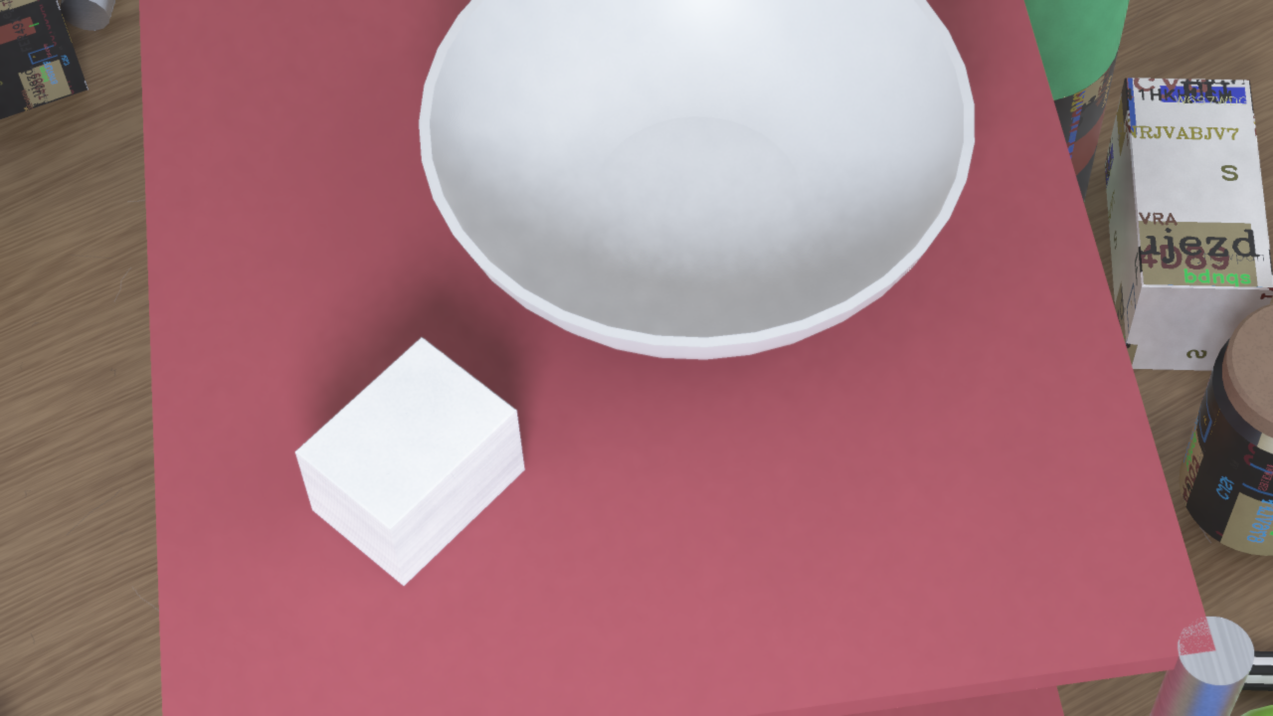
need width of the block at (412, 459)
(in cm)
5.9
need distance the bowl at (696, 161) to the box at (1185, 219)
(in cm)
46.2
